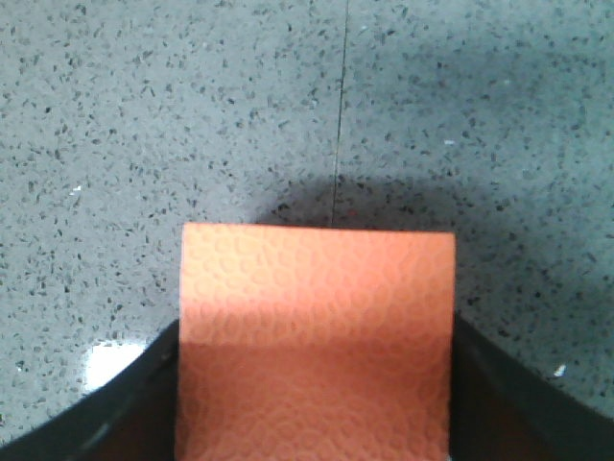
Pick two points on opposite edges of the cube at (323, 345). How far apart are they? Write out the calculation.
True size ≈ 5.7 cm
Edge pixels: (179, 341), (451, 349)
Apparent size = √((451 - 179)² + (349 - 341)²) = 272 px
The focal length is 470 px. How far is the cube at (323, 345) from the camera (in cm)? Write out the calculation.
Distance from the camera = focal length × true size / apparent size = 470 × 5.7 / 272 = 9.8 cm
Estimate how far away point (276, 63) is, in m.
0.172
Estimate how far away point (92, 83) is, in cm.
17.7
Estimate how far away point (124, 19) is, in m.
0.178
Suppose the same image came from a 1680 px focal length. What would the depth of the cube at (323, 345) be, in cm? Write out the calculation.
Distance from the camera = focal length × true size / apparent size = 1680 × 5.7 / 272 = 35.2 cm
